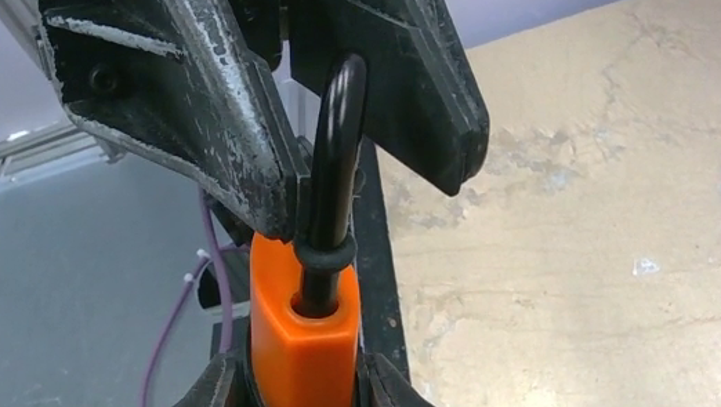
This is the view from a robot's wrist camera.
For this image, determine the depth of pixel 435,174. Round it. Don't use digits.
eleven centimetres
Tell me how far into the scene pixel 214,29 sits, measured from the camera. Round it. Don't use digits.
nine centimetres
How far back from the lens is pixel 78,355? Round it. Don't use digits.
fifty-four centimetres
